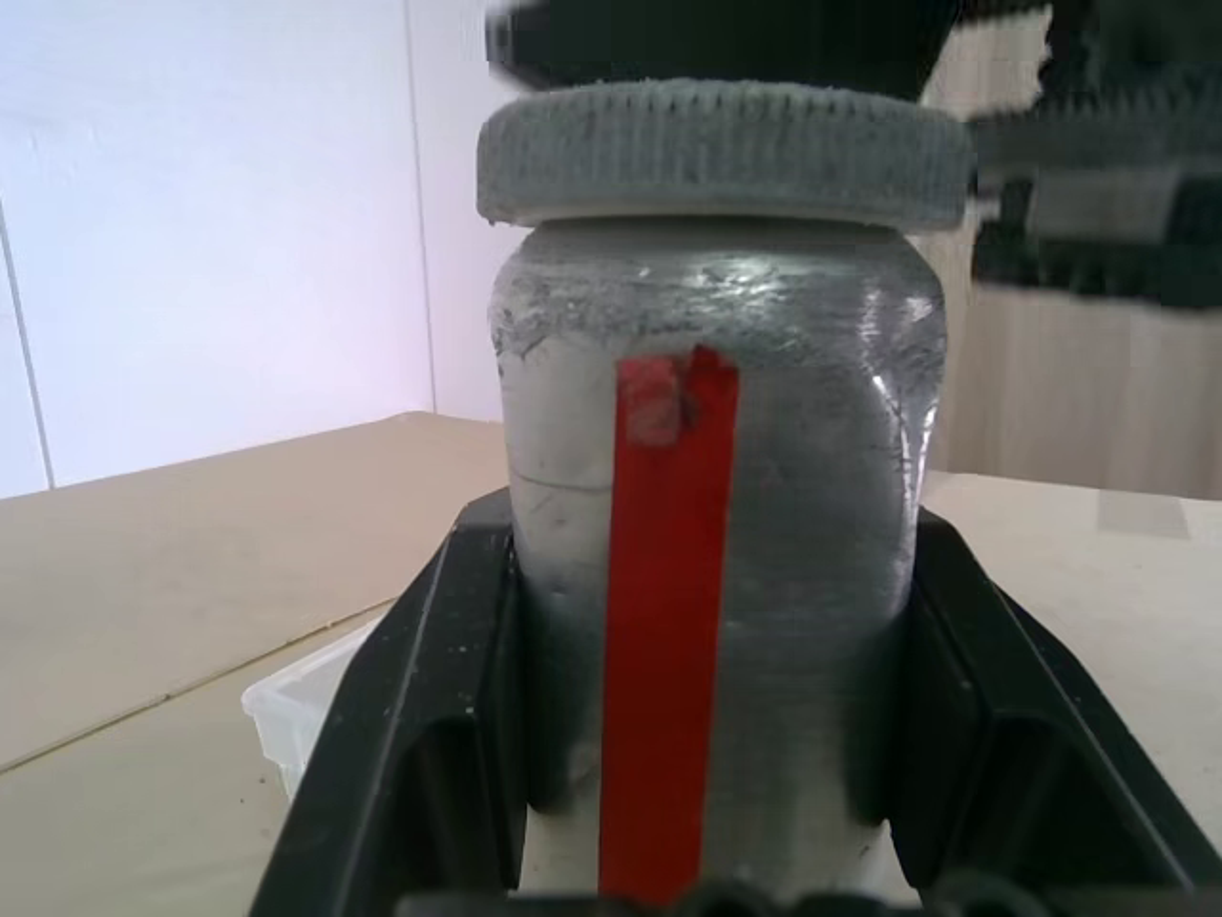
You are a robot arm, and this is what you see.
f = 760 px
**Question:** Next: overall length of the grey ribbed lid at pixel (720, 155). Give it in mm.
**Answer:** roughly 42 millimetres

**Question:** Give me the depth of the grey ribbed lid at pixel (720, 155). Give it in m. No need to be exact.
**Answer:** roughly 0.06 metres

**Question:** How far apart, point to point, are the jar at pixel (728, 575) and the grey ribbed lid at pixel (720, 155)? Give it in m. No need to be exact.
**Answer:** roughly 0.03 metres

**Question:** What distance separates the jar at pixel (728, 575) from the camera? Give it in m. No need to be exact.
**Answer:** roughly 0.06 metres

